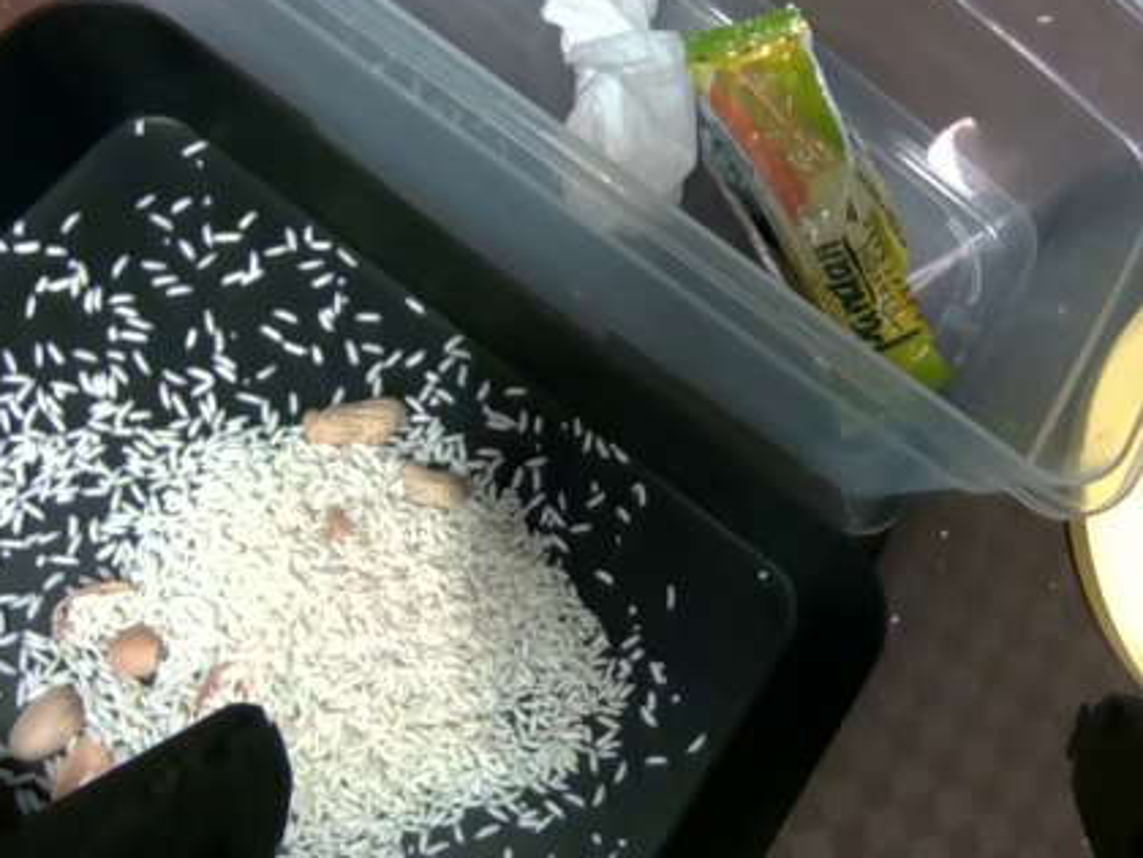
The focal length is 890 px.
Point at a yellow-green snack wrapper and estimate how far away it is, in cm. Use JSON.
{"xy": [796, 172], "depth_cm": 27.7}
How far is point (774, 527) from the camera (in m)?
0.269
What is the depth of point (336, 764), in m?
0.235
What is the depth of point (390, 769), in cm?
23.8
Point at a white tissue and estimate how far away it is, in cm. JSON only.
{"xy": [632, 115], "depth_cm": 25.1}
